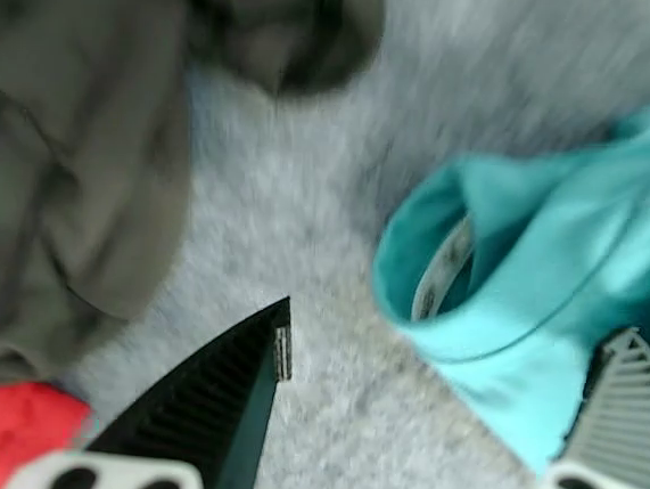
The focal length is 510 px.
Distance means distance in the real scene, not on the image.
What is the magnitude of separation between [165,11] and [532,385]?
0.431ft

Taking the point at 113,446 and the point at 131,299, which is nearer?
the point at 113,446

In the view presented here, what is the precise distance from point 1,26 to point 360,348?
0.137 m

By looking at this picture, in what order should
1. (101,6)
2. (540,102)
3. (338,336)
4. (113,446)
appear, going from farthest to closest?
(338,336)
(540,102)
(101,6)
(113,446)

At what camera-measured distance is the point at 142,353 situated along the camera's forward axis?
0.173m

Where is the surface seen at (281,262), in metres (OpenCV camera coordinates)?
(-0.014, 0.006, 0.164)

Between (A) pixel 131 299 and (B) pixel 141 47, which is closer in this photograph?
(B) pixel 141 47

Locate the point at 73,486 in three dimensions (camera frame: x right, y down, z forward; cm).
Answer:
(-3.5, 3.4, 7.2)

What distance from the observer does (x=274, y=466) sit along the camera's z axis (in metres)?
0.188

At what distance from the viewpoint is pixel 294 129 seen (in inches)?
6.02

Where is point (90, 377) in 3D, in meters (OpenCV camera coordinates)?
(-0.080, 0.046, 0.176)

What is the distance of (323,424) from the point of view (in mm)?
182

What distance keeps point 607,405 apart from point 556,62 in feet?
0.329

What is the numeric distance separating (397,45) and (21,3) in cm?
9.9

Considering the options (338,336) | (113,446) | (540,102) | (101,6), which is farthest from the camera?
(338,336)

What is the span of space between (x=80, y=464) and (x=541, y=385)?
10.1cm

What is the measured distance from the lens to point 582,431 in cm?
8.5

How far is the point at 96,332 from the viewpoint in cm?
15.6

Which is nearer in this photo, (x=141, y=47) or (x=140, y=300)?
(x=141, y=47)

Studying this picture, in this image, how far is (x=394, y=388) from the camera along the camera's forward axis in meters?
0.178

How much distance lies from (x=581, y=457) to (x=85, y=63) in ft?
0.452

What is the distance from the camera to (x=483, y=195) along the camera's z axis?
13.0 cm

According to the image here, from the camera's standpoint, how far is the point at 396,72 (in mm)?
149
